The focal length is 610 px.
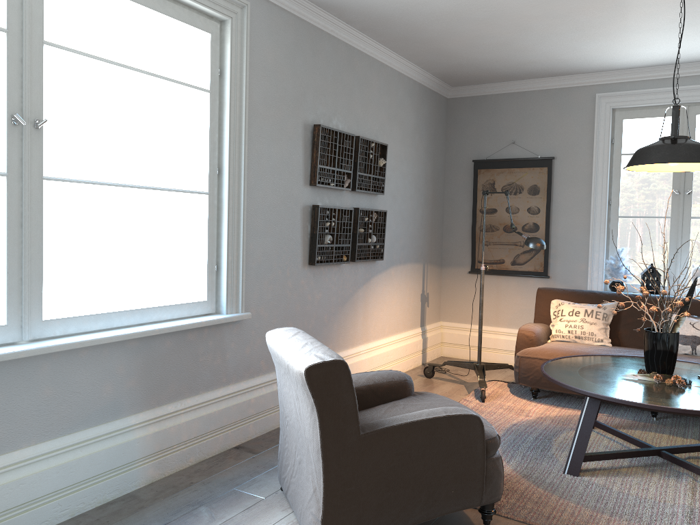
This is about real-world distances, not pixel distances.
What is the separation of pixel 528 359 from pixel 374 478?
257cm

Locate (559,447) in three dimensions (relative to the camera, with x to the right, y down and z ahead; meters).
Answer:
(1.24, 1.12, 3.59)

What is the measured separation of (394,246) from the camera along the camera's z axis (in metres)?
5.30

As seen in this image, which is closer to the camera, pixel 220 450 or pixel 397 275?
pixel 220 450

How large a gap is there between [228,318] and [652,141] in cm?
407

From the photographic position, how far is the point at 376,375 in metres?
3.06

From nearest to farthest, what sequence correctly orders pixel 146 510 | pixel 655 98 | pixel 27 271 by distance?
pixel 27 271 < pixel 146 510 < pixel 655 98

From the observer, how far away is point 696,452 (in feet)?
11.7

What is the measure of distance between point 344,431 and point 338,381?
195mm

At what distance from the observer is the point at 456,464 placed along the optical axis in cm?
243

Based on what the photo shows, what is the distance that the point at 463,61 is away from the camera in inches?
204

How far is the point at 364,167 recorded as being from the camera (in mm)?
4641

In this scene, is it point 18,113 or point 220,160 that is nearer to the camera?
point 18,113

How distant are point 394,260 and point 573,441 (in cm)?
243

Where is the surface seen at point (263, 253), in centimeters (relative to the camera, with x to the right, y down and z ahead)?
(-53, -3, 374)

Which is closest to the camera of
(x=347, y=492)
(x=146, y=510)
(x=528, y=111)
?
(x=347, y=492)

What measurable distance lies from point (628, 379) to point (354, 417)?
1.87 meters

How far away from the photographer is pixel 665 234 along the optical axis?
5.27m

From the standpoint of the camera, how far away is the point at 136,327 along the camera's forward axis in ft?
9.61

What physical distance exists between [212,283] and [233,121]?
36.4 inches

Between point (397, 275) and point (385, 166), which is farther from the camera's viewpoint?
point (397, 275)

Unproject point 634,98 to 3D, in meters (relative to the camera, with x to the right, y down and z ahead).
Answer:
(2.49, -1.41, 5.31)

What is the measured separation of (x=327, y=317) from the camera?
14.5 feet
